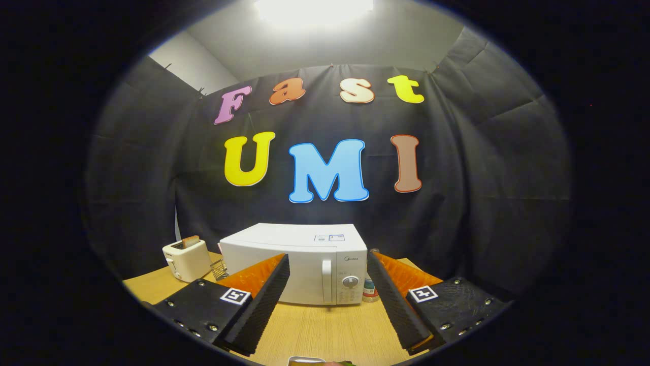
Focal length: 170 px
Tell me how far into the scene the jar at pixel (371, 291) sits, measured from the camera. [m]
0.370
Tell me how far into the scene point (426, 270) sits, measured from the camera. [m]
0.641
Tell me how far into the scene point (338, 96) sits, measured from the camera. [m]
0.766
